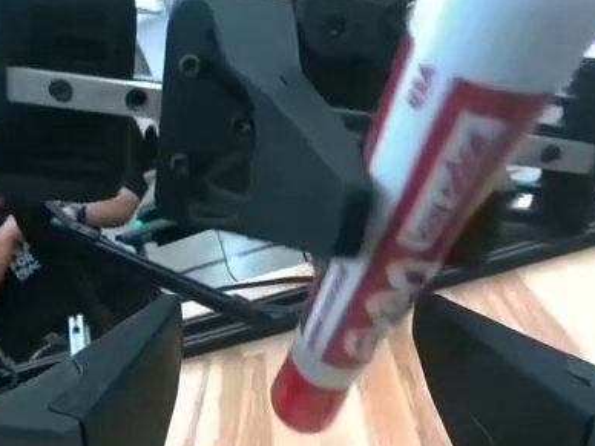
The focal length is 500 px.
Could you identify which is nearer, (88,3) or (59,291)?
(88,3)

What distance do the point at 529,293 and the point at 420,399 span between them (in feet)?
0.623

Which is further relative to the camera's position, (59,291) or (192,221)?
(59,291)

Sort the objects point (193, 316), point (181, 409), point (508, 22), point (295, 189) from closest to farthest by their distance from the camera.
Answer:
point (508, 22) < point (295, 189) < point (181, 409) < point (193, 316)

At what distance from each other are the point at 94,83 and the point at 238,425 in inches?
18.11

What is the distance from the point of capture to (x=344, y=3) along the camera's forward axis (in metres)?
0.150

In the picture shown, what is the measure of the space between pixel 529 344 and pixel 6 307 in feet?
2.831

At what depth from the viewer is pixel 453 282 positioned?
24.81 inches

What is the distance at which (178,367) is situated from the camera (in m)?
0.098

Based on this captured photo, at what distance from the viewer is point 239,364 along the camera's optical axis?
0.613m

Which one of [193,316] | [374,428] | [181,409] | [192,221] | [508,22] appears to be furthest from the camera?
[193,316]

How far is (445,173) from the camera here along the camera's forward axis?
0.067 metres

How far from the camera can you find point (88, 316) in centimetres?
63.1

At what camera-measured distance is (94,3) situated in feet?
0.425

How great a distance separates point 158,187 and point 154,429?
6.4 cm

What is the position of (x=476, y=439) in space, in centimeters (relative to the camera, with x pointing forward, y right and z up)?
(8.5, 2.9, -3.6)

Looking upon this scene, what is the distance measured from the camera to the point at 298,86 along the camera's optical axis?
10.0 cm

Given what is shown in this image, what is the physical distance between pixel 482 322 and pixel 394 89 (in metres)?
0.047

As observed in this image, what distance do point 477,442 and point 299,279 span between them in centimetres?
65.3

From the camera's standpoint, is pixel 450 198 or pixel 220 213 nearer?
pixel 450 198

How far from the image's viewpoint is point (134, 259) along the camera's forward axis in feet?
1.995

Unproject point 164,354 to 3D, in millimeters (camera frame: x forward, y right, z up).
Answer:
(89, -24, -24)

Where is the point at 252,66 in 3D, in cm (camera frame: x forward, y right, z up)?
(10.6, -1.0, 3.3)
